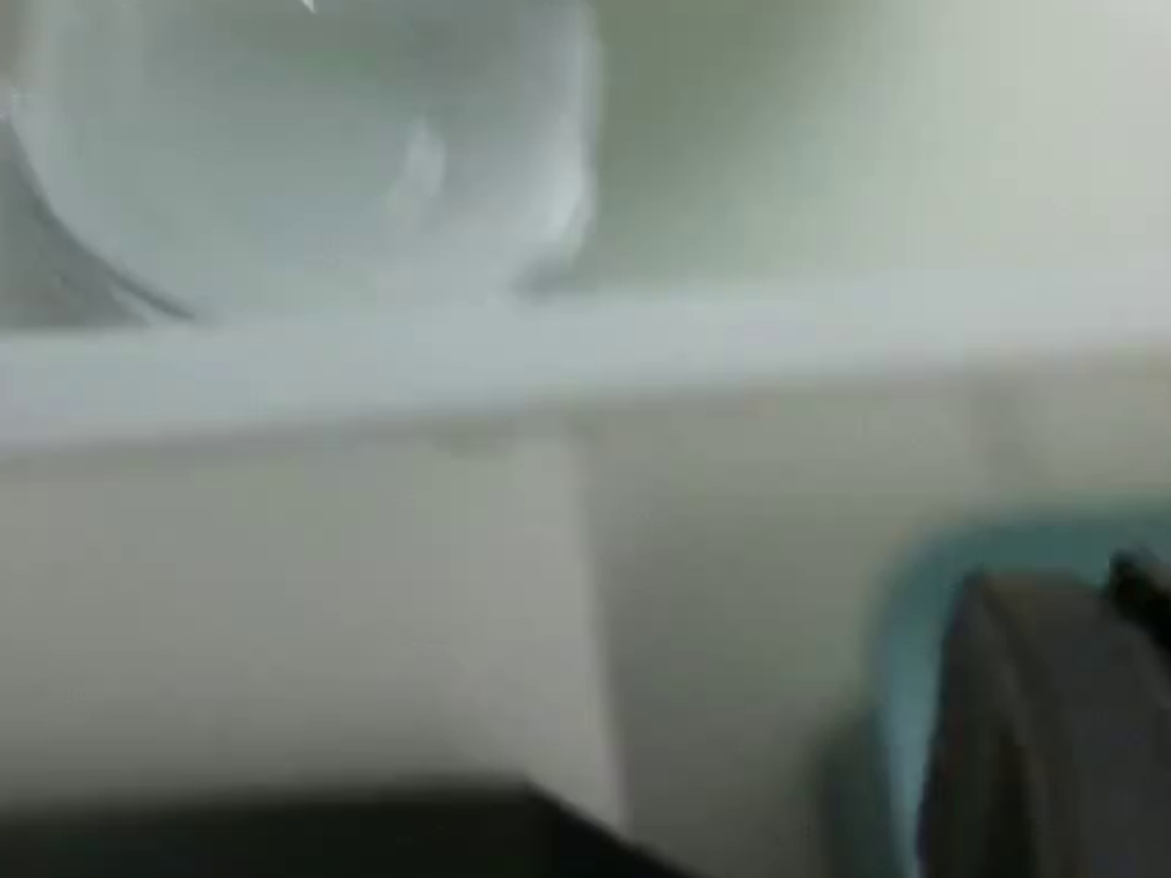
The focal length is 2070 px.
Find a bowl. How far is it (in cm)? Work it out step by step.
Pixel: (309, 53)
Edge pixels: (19, 72), (598, 72)
Size in the image = 598 − 19 = 579 px
Real size ≈ 12.2 cm
Distance from the camera = focal length × real size ÷ size in the image = 2070 × 12.2 ÷ 579 = 43.6 cm
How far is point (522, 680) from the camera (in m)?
0.464
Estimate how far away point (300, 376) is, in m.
0.325
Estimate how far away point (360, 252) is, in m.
0.431
